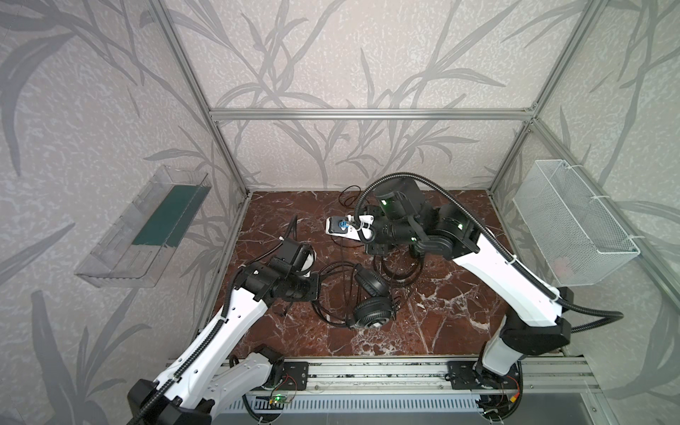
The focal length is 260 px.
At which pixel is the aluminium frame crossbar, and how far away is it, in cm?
(214, 113), 95.5 cm
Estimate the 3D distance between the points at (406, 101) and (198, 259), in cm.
94.4
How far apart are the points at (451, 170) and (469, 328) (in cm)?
68.4
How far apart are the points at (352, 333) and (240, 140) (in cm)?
85.8
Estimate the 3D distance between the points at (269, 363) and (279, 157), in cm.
80.0
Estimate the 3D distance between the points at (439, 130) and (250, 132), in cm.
75.8
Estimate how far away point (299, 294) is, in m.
0.623
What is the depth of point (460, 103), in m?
0.961
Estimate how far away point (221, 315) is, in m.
0.445
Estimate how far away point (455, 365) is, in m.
0.769
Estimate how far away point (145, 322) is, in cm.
70.6
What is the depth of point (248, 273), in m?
0.506
